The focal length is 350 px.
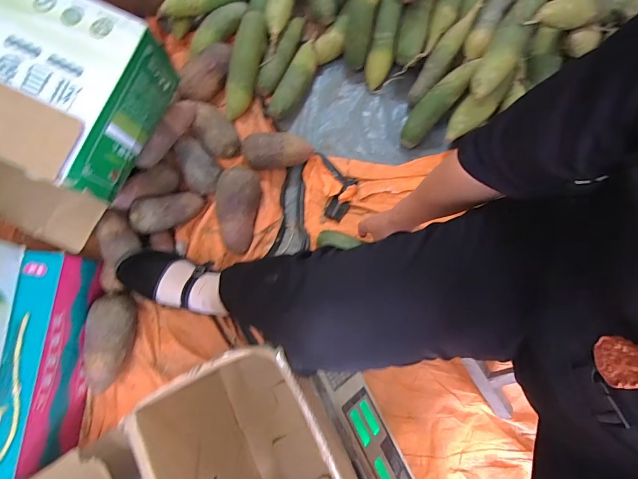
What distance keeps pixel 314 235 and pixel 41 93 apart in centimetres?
48.3

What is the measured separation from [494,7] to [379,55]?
23.1cm

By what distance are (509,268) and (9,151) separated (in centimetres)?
62.0

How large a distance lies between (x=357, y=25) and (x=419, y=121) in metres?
0.255

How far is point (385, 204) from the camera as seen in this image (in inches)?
29.34

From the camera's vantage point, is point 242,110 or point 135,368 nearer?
point 135,368

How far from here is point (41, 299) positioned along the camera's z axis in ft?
1.839

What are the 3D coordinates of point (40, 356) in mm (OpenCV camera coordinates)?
(-433, 182, 551)

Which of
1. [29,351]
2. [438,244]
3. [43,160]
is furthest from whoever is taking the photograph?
[29,351]

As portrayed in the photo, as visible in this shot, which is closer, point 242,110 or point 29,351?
point 29,351

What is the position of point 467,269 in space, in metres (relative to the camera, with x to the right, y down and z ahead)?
(0.138, 0.028, 0.329)

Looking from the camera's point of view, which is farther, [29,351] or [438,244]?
[29,351]

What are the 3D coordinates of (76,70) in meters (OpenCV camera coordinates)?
(-0.336, -0.235, 0.491)

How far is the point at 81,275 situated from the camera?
0.609 metres

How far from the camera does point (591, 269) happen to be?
0.925ft

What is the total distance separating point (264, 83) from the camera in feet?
2.507

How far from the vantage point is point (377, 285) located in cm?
32.3

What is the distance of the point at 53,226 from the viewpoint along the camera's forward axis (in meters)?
0.594

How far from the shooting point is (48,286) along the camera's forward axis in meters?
0.567

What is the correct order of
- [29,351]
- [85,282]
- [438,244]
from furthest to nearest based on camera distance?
1. [85,282]
2. [29,351]
3. [438,244]

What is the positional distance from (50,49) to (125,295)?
0.401 m

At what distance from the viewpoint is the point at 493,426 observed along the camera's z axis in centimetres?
65.9

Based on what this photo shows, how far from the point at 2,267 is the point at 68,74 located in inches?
11.93
